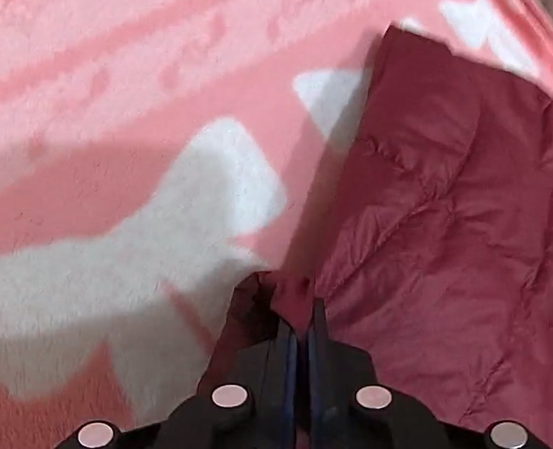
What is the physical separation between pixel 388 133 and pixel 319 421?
0.393 feet

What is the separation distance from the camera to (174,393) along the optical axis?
120 mm

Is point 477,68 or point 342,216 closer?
point 342,216

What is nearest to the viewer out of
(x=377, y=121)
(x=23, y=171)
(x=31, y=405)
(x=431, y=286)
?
(x=31, y=405)

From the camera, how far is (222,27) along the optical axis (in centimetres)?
17.5

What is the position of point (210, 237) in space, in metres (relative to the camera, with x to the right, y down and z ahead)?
(-0.022, 0.004, 0.144)

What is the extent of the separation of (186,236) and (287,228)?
0.038 metres

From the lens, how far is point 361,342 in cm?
12.9

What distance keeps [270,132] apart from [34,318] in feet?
0.363

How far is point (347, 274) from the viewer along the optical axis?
5.41 inches

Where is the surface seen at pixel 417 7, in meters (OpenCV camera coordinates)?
(0.087, -0.135, 0.235)

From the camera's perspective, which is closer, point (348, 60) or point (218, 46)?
point (218, 46)

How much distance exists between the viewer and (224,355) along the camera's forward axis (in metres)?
0.121

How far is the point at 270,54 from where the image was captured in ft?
0.602

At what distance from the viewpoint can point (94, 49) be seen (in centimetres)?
14.7

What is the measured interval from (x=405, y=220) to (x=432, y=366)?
53mm

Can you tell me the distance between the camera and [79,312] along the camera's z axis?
11.6 cm

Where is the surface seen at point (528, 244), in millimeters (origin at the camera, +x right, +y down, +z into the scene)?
(119, 11, 180)

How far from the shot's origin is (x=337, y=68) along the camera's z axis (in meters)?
0.197

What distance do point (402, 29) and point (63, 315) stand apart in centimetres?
20.2

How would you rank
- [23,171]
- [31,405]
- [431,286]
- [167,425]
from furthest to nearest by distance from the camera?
[431,286] → [23,171] → [31,405] → [167,425]

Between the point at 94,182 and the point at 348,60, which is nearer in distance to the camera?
the point at 94,182

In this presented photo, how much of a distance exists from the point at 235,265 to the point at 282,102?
75mm
